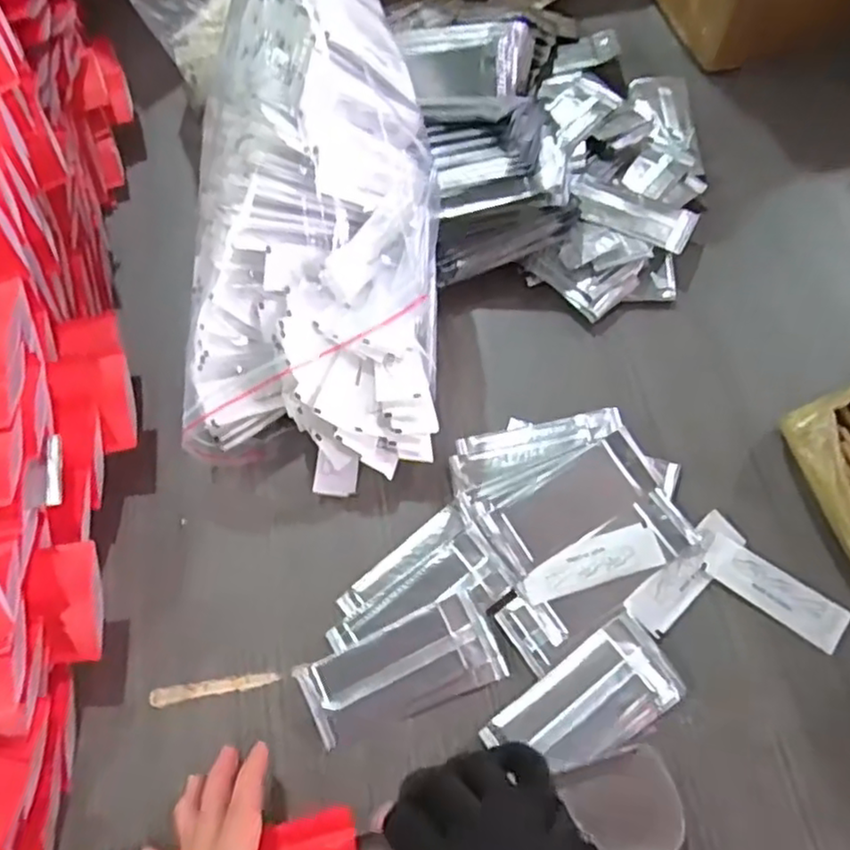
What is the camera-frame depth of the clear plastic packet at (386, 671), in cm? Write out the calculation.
Opposite edges: (308, 710), (492, 630)
True size across the line of sight: about 12.9 cm
Size in the image = sqrt((492 - 308)^2 + (710 - 630)^2) = 201 px
Focal length: about 670 px
Distance from the camera = focal length * true size / size in the image = 670 * 12.9 / 201 = 43.0 cm
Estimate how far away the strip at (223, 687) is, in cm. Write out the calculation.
Opposite edges: (148, 700), (281, 678)
True size across the line of sight: about 8.9 cm
Size in the image = sqrt((281 - 148)^2 + (700 - 678)^2) = 135 px
Distance from the camera = focal length * true size / size in the image = 670 * 8.9 / 135 = 44.2 cm
